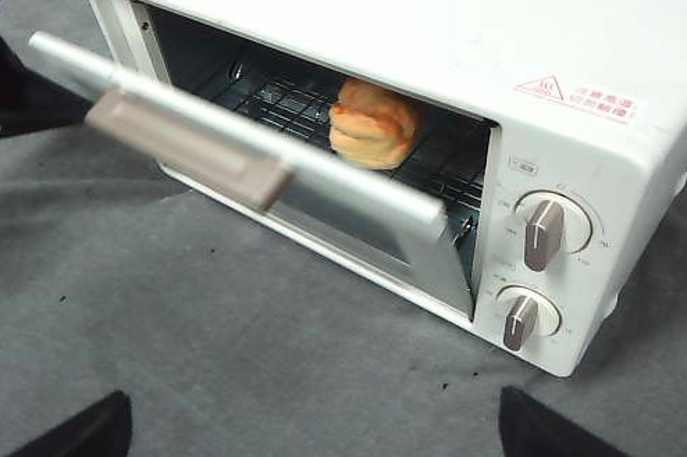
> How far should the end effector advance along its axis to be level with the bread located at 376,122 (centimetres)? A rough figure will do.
Approx. 28 centimetres.
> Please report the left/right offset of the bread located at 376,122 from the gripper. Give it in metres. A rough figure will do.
Right by 0.04 metres.
